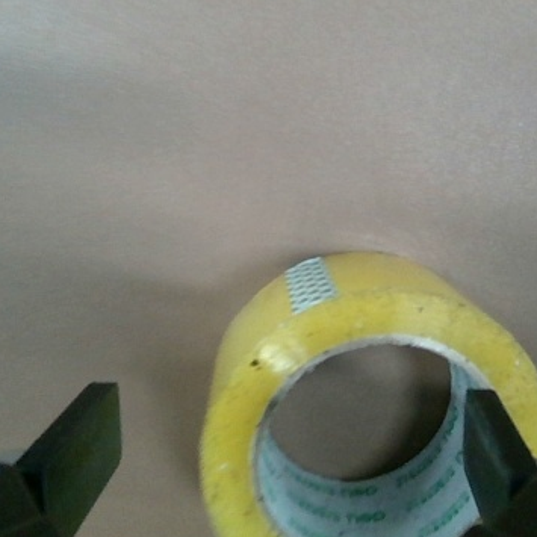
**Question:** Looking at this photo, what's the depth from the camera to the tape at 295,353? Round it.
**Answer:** About 17cm.

